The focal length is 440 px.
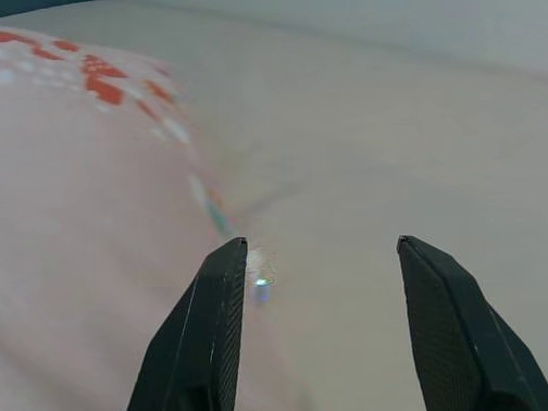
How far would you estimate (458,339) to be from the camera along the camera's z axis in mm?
75

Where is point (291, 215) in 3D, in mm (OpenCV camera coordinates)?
(18, 9, 422)

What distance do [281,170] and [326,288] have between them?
0.185m

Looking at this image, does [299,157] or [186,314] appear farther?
[299,157]

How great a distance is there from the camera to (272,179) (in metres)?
0.475

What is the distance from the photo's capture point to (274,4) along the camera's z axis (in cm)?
91.0

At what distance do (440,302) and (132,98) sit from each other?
0.252 metres

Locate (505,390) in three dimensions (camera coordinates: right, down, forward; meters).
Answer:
(0.035, 0.028, 0.065)

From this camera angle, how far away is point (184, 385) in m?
0.067

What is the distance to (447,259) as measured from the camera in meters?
0.093

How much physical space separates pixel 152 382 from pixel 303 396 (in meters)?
0.223

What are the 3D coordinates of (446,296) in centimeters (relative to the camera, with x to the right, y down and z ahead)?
(3.2, 1.7, 8.1)

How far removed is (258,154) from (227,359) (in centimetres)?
44.6

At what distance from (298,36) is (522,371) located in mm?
916

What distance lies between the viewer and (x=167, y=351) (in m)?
0.072

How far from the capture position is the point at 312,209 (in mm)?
433

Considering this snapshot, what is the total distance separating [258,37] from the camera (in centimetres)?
88.9

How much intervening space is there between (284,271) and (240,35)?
2.243ft

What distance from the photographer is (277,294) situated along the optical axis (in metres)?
0.330
